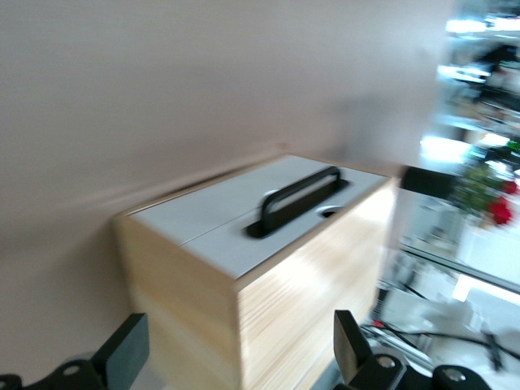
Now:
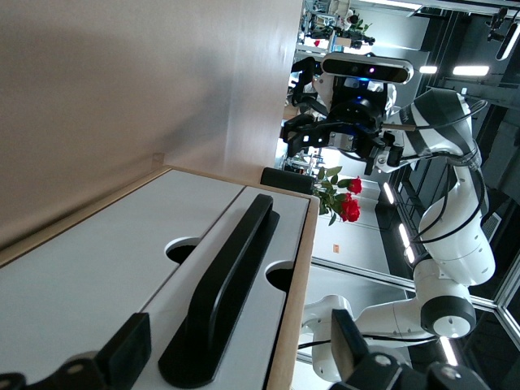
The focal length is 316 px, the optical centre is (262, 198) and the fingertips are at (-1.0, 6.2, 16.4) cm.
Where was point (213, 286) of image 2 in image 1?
[270, 198]
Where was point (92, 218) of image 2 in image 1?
[232, 178]
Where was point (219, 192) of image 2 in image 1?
[312, 168]
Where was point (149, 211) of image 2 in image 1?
[264, 176]
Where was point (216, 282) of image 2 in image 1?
[272, 197]
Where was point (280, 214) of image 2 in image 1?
[350, 182]
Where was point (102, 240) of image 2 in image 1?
[233, 188]
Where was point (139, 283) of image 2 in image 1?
[245, 205]
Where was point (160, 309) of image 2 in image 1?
[251, 214]
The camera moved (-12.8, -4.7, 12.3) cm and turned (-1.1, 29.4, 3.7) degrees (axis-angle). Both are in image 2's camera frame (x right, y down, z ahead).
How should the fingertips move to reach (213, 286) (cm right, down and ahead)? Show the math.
Match in image 1: (270, 198)
Lens distortion: small
With the camera's turn undone = (270, 198) rotated by (1.1, -29.4, -3.7) degrees = (94, 197)
Parallax in x = 94 − 213 = -119 px
Pixels from centre = 94 − 262 = -168 px
Depth = (focal length × move right − pixels from centre × move ahead) / parallax = (316 × (-12.8) − (-168) × 12.3) / (-119) = (-4044.8 − (-2066.4)) / (-119) = -1978.4 / (-119) = 16.6 cm
Right of the camera = (x − centre x) × depth / focal length = (213 − 262) × 16.6 / 316 = -2.6 cm
Down from the camera = (y − centre y) × depth / focal length = (286 − 198) × 16.6 / 316 = 4.6 cm
Offset = (right, down, depth) − fingertips = (-2.6, 4.6, 16.6) − (-1.0, 6.2, 16.4) = (-1.6, -1.6, 0.2) cm
Would the fingertips close on that exact spot? maybe
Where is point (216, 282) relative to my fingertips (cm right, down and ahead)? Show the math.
Match in image 1: (272, 197)
Lens distortion: small
With the camera's turn undone = (272, 197) rotated by (1.1, -29.4, -3.7) degrees = (97, 195)
Parallax in x = 97 − 216 = -119 px
Pixels from centre = 97 − 262 = -165 px
Depth = (focal length × move right − pixels from centre × move ahead) / parallax = (316 × (-12.8) − (-165) × 12.3) / (-119) = (-4044.8 − (-2029.5)) / (-119) = -2015.3 / (-119) = 16.9 cm
Right of the camera = (x − centre x) × depth / focal length = (216 − 262) × 16.9 / 316 = -2.5 cm
Down from the camera = (y − centre y) × depth / focal length = (282 − 198) × 16.9 / 316 = 4.5 cm
Offset = (right, down, depth) − fingertips = (-2.5, 4.5, 16.9) − (-1.0, 6.2, 16.4) = (-1.5, -1.7, 0.5) cm
Would the fingertips close on that exact spot? maybe
